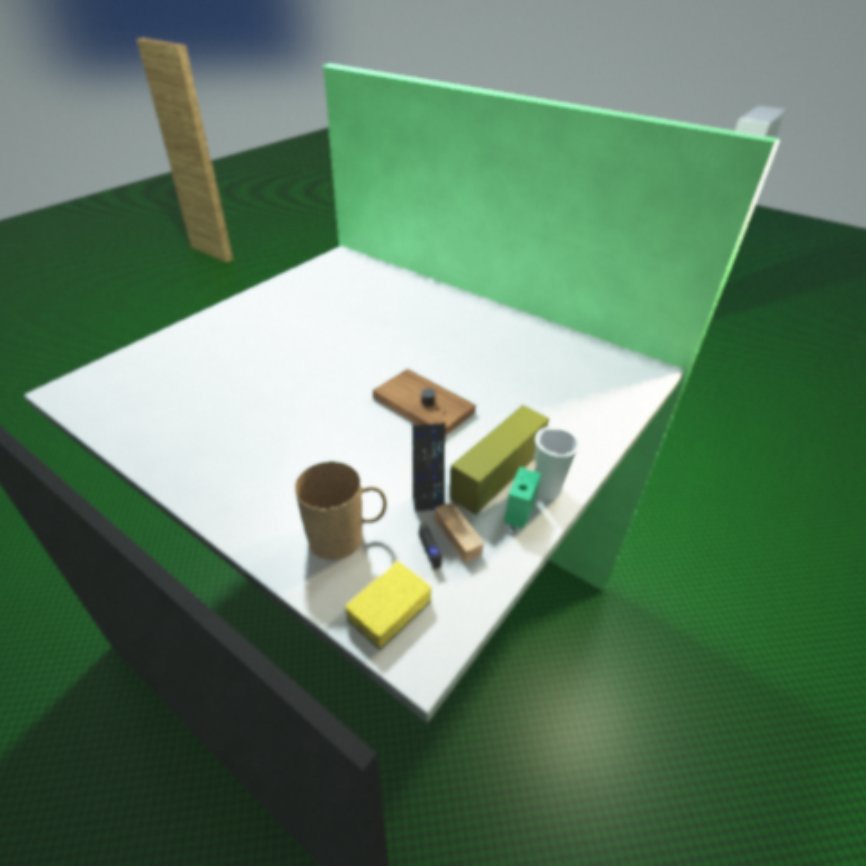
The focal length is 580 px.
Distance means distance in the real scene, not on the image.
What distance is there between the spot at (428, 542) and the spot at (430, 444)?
149 mm

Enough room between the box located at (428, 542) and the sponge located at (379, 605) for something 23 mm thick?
yes

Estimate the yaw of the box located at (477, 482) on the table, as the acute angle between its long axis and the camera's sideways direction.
50 deg

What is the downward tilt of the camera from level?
41 deg

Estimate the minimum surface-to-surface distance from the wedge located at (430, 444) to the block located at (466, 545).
13 mm

